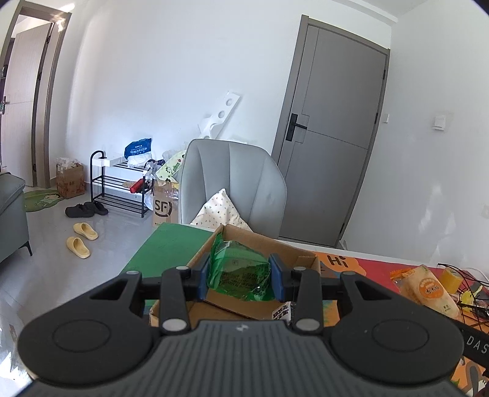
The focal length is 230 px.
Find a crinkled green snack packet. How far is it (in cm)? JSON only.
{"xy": [238, 272], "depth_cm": 12.8}
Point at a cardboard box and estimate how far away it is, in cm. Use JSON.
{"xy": [70, 180], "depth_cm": 183.3}
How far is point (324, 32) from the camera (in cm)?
143.1
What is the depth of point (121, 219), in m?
1.813
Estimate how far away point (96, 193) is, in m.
2.007
